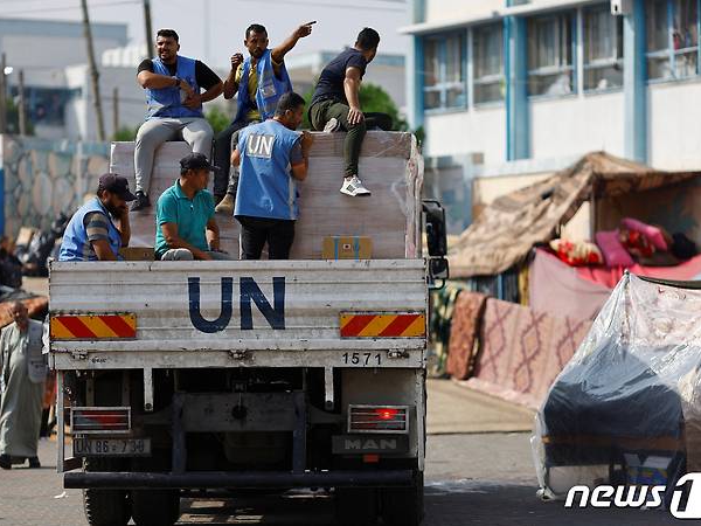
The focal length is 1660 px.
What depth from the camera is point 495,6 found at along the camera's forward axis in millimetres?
32079

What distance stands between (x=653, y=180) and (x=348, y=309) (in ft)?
51.6

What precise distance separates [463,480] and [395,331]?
206 inches

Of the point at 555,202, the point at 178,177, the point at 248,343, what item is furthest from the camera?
the point at 555,202

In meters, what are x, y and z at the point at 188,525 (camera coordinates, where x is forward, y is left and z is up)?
(12.06, 1.17, -1.90)

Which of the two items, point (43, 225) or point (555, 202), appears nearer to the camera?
point (555, 202)

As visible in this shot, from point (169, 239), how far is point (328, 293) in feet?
4.59

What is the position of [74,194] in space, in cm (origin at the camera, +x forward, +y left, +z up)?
(4540, 754, 187)

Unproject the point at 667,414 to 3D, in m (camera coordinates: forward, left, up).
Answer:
(12.29, -2.34, -1.12)

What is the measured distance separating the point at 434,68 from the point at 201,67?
21.6 metres

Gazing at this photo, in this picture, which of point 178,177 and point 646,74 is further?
point 646,74

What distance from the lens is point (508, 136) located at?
31.6 m

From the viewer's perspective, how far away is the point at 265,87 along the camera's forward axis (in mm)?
12864

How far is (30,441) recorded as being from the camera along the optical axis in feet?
55.8

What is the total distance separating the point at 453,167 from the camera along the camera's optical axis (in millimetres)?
31793

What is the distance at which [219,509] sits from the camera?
1319 centimetres

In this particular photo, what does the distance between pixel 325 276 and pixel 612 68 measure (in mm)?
19921

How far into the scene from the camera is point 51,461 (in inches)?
700

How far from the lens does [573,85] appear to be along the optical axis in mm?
30351

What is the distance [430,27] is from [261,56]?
21045 millimetres

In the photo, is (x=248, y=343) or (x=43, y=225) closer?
(x=248, y=343)

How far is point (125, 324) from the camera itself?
404 inches

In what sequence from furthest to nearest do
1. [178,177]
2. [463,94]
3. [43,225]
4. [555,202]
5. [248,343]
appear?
[43,225] → [463,94] → [555,202] → [178,177] → [248,343]
